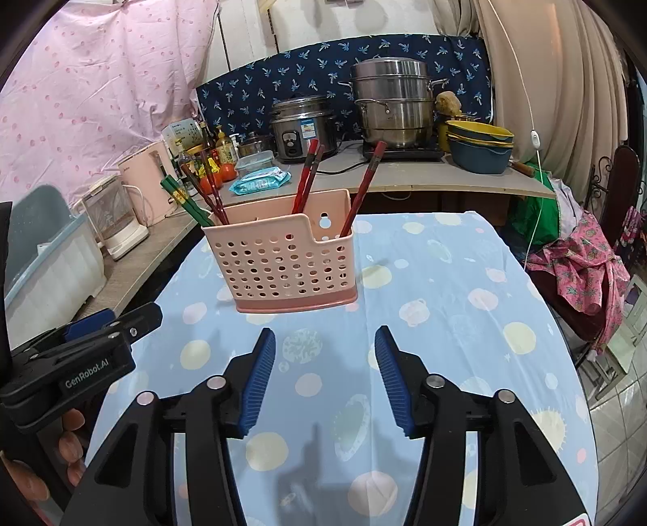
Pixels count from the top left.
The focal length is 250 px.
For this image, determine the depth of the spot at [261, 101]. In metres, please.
1.001 meters

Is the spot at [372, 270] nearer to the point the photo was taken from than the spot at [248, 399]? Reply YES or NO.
NO

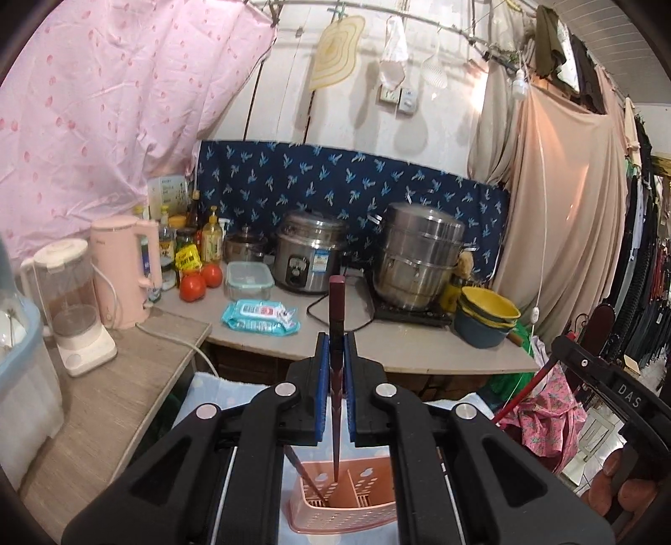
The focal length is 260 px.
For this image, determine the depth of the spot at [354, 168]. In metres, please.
0.999 meters

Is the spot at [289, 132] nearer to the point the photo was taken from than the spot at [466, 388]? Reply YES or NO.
NO

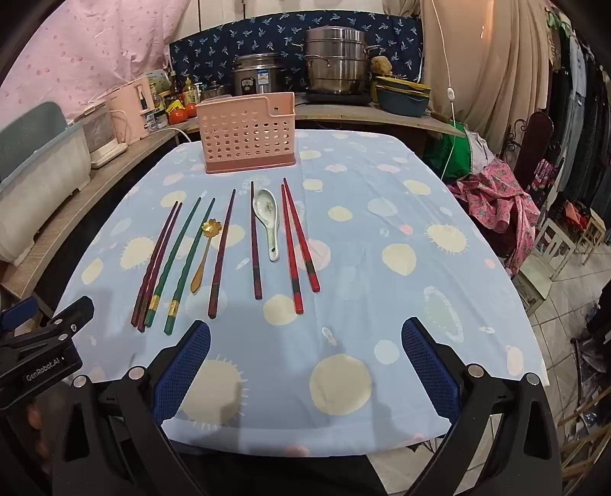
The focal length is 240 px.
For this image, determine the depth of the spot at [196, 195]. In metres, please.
0.379 meters

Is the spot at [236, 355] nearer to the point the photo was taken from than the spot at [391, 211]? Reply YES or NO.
YES

